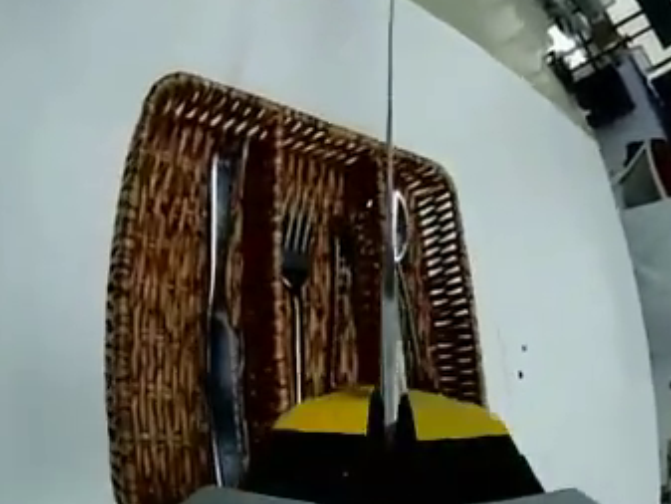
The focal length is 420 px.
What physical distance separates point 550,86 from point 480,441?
157.67 inches

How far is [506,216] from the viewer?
1.610 ft

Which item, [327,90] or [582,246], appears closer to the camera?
[327,90]

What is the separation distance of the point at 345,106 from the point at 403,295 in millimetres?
178

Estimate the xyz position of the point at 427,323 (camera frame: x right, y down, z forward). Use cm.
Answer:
(7.5, 6.0, 34.0)

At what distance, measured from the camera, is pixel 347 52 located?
398 millimetres

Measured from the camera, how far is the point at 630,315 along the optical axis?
2.306 feet

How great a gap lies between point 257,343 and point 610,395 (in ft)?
1.978

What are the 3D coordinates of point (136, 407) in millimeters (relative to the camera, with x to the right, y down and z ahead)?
(-110, 86, 202)

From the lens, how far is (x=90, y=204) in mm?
220

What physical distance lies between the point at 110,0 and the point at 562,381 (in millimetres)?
626

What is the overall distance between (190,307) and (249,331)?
0.038 m

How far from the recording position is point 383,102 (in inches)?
16.06

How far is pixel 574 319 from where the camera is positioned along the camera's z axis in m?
0.530

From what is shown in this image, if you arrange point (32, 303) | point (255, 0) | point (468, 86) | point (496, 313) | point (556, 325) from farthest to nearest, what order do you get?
point (468, 86) > point (556, 325) > point (496, 313) > point (255, 0) > point (32, 303)

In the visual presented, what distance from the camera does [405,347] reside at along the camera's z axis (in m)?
0.323

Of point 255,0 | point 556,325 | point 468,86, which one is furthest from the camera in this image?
point 468,86

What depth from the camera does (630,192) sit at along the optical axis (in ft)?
5.376

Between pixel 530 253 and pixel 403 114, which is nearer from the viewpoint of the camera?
pixel 403 114

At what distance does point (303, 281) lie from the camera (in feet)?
0.939

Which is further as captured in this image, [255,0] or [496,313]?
[496,313]

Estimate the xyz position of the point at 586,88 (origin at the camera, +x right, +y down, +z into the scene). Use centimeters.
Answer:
(264.9, -171.2, 367.0)

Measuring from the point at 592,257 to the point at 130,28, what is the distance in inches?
28.89
